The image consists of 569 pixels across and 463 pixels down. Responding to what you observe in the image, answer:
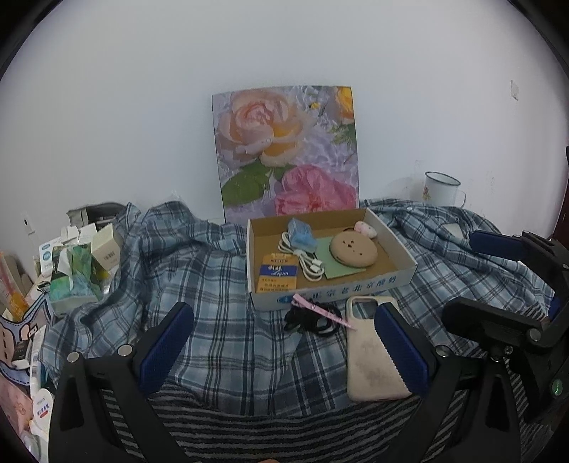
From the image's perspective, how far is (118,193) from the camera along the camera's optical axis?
0.438 metres

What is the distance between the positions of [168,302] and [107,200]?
0.402 m

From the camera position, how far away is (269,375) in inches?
7.61

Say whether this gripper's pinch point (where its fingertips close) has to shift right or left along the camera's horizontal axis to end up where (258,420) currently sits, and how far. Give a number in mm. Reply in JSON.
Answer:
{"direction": "left", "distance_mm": 23}

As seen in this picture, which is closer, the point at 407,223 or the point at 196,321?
the point at 196,321

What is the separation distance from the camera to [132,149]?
395mm

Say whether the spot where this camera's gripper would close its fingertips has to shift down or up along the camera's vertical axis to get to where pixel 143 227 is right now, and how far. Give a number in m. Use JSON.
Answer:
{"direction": "up", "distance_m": 0.059}

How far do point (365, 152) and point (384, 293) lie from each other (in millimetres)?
364

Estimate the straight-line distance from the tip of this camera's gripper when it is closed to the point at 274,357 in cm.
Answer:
12.9

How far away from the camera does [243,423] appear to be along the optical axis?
14.0 cm

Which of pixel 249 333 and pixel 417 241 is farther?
pixel 417 241

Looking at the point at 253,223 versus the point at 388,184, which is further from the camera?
the point at 388,184

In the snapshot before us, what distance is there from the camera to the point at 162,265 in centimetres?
34.3

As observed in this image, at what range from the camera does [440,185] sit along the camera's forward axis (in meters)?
0.431

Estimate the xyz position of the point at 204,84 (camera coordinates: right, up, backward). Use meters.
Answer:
(-0.171, 0.332, -0.357)

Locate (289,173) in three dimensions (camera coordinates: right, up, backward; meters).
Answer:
(0.010, 0.137, -0.437)

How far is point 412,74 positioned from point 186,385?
774 mm

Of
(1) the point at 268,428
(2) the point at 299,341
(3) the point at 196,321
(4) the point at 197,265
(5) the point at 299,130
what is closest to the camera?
(1) the point at 268,428

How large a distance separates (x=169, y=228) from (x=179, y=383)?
0.299m

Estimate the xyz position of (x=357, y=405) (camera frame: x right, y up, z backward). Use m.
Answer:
(0.070, -0.157, -0.156)

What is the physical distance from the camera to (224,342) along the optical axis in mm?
245

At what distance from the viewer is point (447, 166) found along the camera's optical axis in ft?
1.762

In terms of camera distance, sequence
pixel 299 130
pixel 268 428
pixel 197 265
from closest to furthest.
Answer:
pixel 268 428 → pixel 197 265 → pixel 299 130

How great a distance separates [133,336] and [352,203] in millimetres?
478

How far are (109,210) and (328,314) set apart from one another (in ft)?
1.746

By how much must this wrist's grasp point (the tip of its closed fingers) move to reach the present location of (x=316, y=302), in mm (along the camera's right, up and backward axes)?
(41, -43, -136)

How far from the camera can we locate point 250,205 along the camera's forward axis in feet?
1.484
